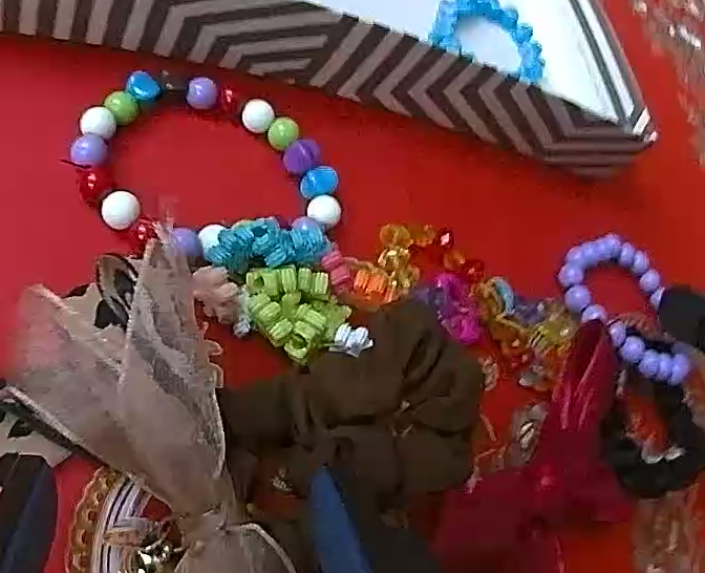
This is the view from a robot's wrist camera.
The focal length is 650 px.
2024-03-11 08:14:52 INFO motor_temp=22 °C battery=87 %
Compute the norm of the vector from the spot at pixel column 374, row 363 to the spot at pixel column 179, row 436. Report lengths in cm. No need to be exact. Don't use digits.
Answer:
four centimetres
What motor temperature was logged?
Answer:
The logged motor temperature was 22 °C.
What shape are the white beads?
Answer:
Round
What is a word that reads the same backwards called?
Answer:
A word that reads the same backwards is called a palindrome.
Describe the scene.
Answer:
A pile of hair accessories and beaded bracelets lies on a red surface, including scrunchies, a sheer beige bow and colourful beads. Behind them is a box or tray with a brown and pale striped pattern, holding a blue beaded bracelet.
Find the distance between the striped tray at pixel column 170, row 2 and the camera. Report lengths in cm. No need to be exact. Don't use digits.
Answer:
sixteen centimetres
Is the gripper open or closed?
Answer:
Hard to tell for certain
